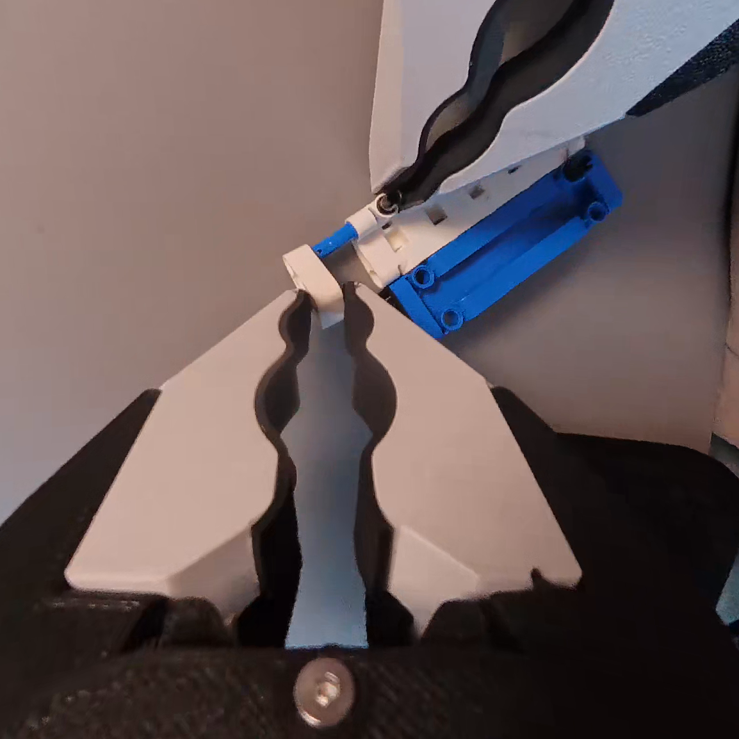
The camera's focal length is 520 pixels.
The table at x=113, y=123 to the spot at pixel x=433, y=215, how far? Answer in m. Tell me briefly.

About 0.096 m, straight-line.

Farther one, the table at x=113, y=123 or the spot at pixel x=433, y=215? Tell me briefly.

Probably the spot at pixel x=433, y=215.

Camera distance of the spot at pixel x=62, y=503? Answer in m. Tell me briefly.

Depth: 0.071 m.

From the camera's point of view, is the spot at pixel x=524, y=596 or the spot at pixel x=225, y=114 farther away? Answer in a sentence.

The more distant is the spot at pixel x=225, y=114.

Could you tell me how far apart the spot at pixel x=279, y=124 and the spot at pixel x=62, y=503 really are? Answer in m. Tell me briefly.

Estimated: 0.115 m.

